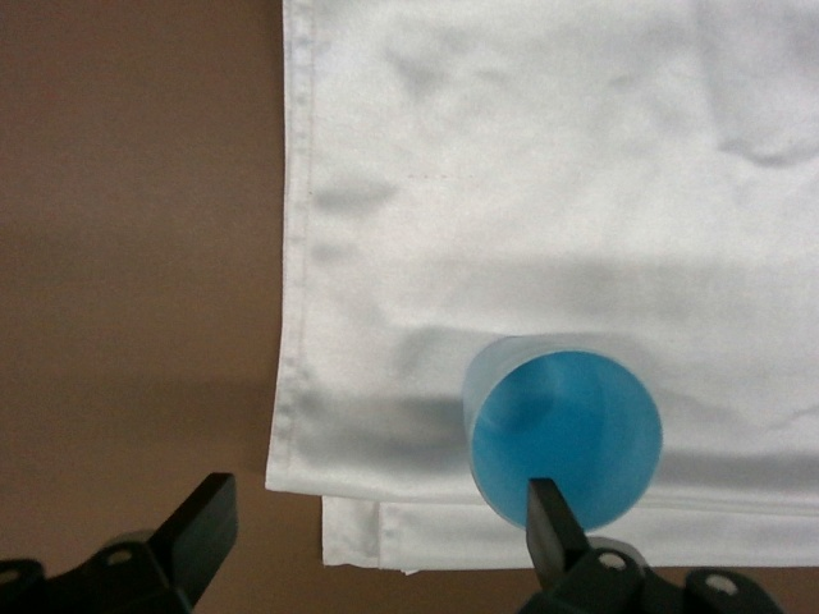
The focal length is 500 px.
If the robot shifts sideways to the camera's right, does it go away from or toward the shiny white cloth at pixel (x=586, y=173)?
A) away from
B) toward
B) toward
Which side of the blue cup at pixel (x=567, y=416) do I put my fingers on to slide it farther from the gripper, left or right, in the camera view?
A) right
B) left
B) left
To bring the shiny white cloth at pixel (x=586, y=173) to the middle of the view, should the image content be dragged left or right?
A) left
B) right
A) left
